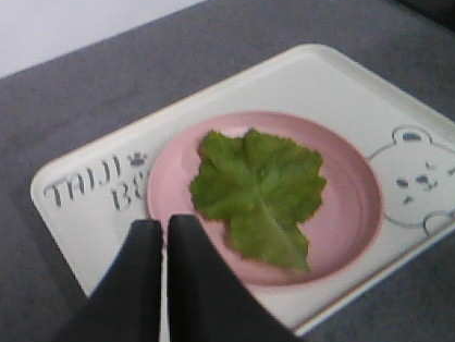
Side to side, the width of the leaf is about 110 millimeters.
The depth of the tray is 492 millimeters.
Seen from the camera, the pink plate lies at a depth of 457 millimeters.
